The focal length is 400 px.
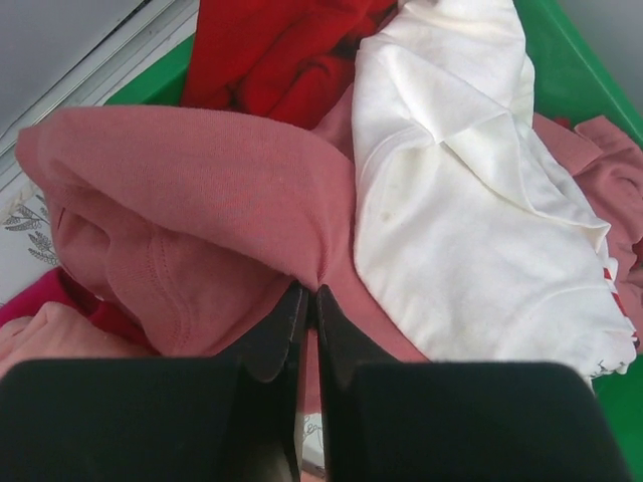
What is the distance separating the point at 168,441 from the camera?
0.030m

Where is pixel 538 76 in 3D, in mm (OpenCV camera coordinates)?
(147, -110, 256)

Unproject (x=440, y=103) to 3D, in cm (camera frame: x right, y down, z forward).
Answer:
(6.2, -6.8, 19.0)

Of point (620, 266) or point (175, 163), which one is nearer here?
point (175, 163)

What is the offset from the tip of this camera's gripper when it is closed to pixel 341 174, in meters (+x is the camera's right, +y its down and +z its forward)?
(0.013, -0.048, 0.018)

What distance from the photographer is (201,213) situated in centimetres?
13.3

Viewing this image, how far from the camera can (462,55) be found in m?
0.216

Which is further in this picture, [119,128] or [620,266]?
[620,266]

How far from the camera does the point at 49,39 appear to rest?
222mm

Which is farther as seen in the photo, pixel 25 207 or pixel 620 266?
pixel 620 266

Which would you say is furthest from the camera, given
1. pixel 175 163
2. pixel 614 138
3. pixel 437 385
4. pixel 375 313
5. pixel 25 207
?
pixel 614 138

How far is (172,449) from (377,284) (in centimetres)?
14.6

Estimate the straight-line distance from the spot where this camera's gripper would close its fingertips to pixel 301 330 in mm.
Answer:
53

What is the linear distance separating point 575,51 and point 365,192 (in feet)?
0.581

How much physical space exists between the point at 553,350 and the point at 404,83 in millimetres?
145

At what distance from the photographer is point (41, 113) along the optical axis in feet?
0.801

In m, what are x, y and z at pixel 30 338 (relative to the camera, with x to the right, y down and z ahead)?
(-0.104, 0.035, 0.143)

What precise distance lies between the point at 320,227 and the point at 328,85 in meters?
0.106

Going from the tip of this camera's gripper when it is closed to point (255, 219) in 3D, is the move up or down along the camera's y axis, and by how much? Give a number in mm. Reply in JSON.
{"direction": "up", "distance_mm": 27}

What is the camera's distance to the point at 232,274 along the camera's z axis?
0.152 metres

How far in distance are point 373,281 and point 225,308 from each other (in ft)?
0.207

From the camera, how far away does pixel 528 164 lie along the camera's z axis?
0.698ft

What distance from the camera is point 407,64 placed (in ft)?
0.630

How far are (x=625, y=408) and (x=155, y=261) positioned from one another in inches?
12.30

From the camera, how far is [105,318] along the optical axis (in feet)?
0.554

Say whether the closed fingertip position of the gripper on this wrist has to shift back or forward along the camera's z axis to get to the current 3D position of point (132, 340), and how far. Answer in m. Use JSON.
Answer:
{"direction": "forward", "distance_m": 0.020}

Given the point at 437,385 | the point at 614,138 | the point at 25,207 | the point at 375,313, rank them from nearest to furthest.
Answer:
the point at 437,385 < the point at 375,313 < the point at 25,207 < the point at 614,138
